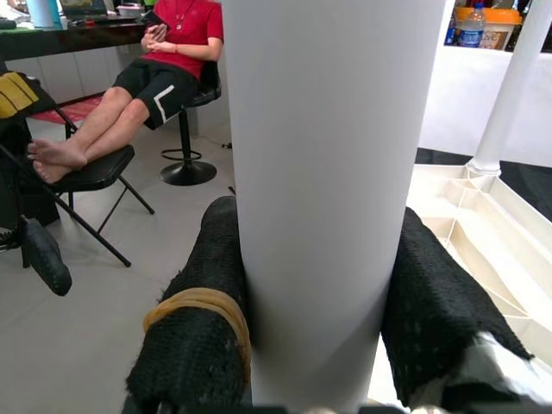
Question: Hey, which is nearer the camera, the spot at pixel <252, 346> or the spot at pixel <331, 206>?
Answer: The spot at pixel <331, 206>, it seems.

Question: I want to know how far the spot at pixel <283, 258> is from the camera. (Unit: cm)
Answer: 6.1 cm, roughly.

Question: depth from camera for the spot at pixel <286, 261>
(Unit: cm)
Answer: Depth: 6.1 cm.

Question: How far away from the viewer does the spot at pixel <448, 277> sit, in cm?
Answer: It's about 6.0 cm away.

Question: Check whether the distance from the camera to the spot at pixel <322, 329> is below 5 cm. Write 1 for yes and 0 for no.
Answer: 0

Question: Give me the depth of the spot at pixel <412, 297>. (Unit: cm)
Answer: The spot at pixel <412, 297> sits about 6.2 cm away.

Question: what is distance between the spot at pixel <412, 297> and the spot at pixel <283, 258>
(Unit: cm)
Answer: 2.4 cm or so.

